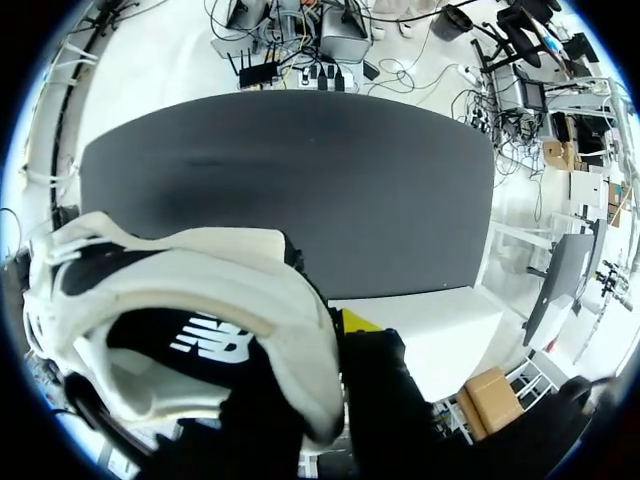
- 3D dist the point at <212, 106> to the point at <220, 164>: 12.3cm
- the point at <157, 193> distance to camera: 33.5cm
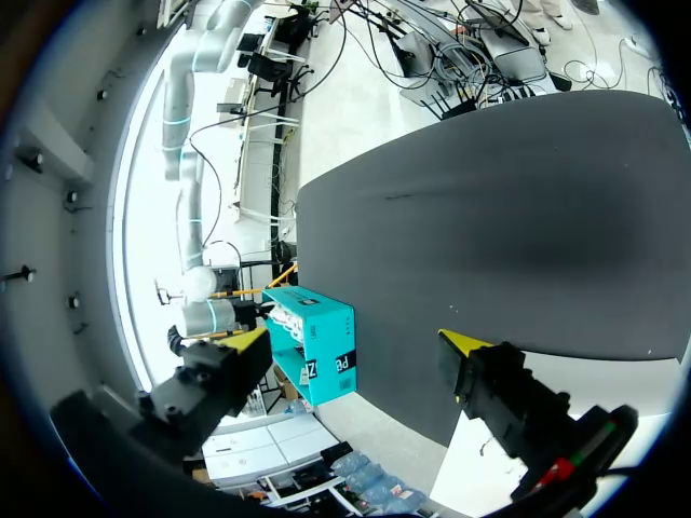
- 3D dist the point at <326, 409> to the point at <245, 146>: 356.4cm
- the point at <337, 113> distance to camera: 199.4cm
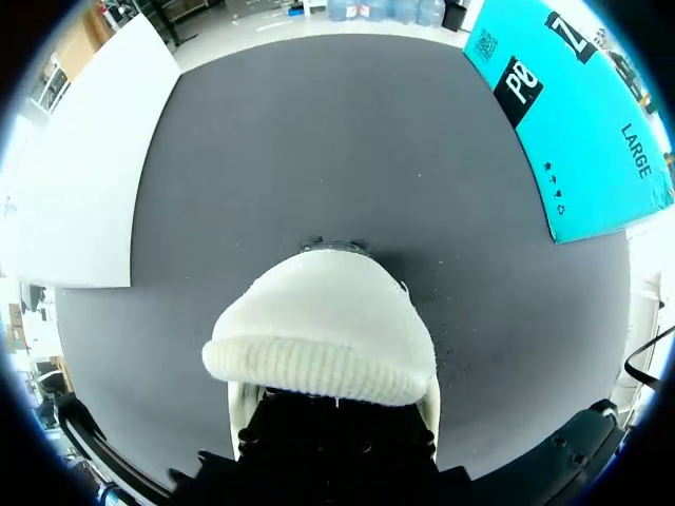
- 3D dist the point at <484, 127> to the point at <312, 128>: 16.6cm
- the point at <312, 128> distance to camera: 16.1cm
